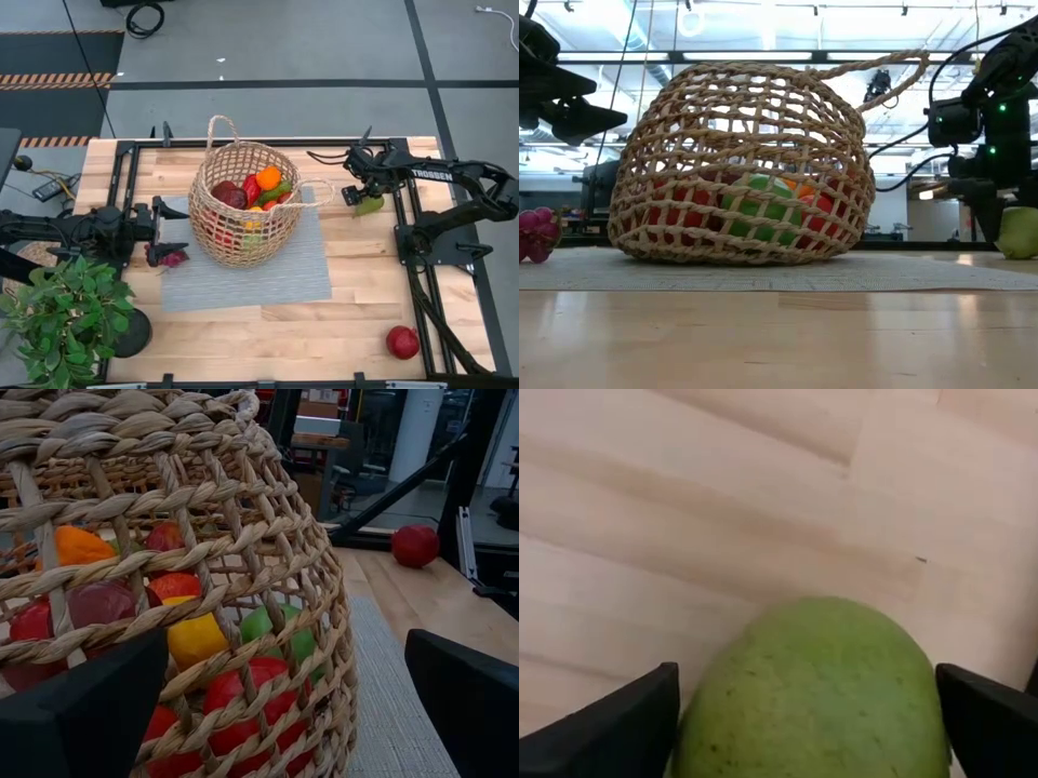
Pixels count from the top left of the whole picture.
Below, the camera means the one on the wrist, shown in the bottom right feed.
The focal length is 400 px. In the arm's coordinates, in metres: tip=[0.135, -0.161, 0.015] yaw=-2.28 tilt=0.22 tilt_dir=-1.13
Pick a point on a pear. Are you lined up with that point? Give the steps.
Pear: pixel (815, 711)
Where the gripper would land: (814, 676)
Gap right in the image: about -0.005 m
Gap up in the image: about 0.003 m
Image right, in the arm's axes = (cos(yaw), sin(yaw)) = (cos(-2.28), sin(-2.28)) = (-0.651, -0.759)
Image up, in the arm's axes = (-sin(yaw), cos(yaw)) = (0.759, -0.651)
Move = gap right * image right + gap up * image up = -0.005 * (-0.651, -0.759) + 0.003 * (0.759, -0.651) = (0.006, 0.002) m
Goal = tip + move = (0.135, -0.161) + (0.006, 0.002) = (0.141, -0.159) m
Distance to move = sqrt(0.006^2 + 0.002^2) = 0.006 m
Lined up (within 0.02 m)? 0.006 < 0.02, so yes
